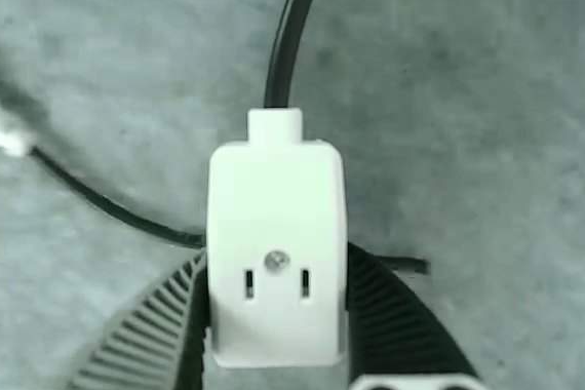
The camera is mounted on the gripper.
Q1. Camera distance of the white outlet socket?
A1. 0.103 m

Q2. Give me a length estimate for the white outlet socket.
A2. 0.057 m

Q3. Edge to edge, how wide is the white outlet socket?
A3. 0.031 m

